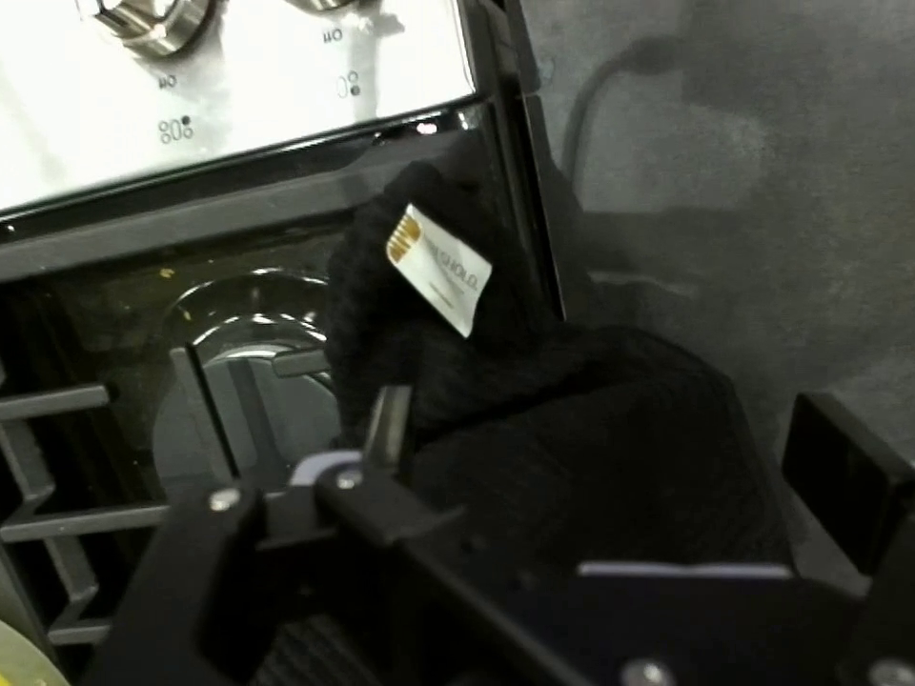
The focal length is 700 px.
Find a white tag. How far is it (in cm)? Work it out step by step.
Pixel: (444, 271)
Edges: (395, 228), (478, 301)
Apparent span = sqrt((478 - 395)^2 + (301 - 228)^2) = 111 px
True span ≈ 3.7 cm
Distance = focal length * true span / apparent span = 700 * 3.7 / 111 = 23.3 cm
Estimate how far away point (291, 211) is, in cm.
24.3
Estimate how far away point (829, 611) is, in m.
0.09
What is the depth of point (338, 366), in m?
0.24
